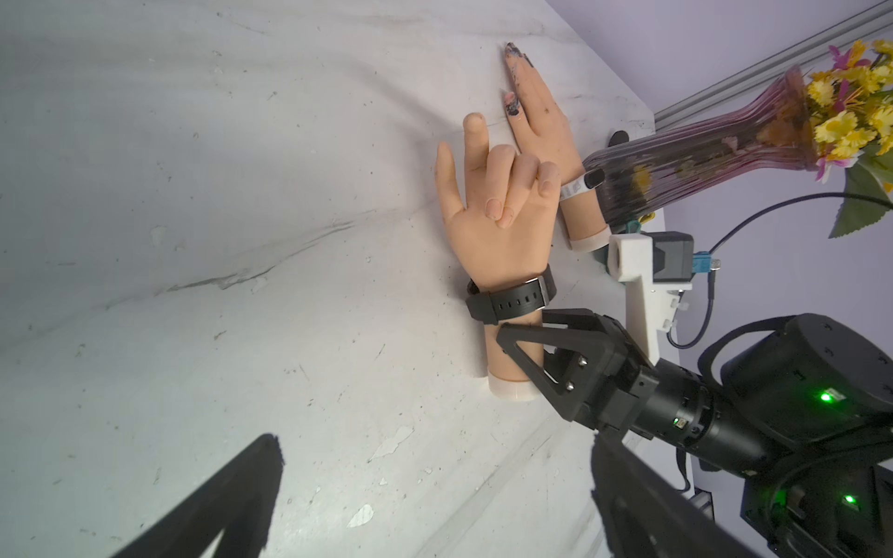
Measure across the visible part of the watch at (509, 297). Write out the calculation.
Actual size: about 7.4 cm
Opposite edges: (467, 306), (555, 288)
Apparent size = sqrt((555 - 467)^2 + (306 - 288)^2) = 90 px
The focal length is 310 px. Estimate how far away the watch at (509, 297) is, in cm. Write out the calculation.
Depth = focal length * actual size / apparent size = 310 * 7.4 / 90 = 25.5 cm
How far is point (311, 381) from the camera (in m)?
0.21
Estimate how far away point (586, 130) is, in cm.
49.6
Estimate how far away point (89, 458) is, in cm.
14.9
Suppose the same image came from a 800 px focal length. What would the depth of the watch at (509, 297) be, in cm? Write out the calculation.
Depth = focal length * actual size / apparent size = 800 * 7.4 / 90 = 65.8 cm
